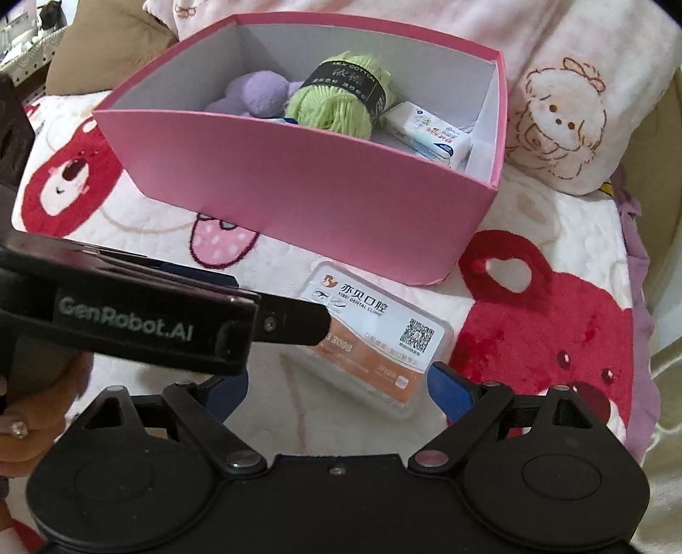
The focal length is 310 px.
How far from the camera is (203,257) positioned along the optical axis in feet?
0.711

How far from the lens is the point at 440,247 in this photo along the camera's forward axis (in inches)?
6.28

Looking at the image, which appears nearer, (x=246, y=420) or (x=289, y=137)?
(x=289, y=137)

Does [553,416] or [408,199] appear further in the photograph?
[408,199]

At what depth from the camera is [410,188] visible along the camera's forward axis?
0.437 feet

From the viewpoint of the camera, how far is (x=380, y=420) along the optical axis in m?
0.166

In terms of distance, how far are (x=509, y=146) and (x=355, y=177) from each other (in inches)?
8.60

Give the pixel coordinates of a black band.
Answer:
(346, 80)

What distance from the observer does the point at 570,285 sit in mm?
200

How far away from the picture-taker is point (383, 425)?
6.48 inches

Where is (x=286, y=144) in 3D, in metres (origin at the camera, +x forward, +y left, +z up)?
(0.136, 0.024, 0.071)

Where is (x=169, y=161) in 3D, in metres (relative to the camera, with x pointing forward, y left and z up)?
(0.183, 0.117, 0.093)

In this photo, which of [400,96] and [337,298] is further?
[400,96]

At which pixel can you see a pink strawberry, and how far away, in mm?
(223, 243), 223 mm

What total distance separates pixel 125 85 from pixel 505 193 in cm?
34.1

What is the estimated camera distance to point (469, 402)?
0.096 m

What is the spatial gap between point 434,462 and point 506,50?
1.057 feet

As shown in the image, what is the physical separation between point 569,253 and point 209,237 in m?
0.294

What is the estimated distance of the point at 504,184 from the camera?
0.825 feet
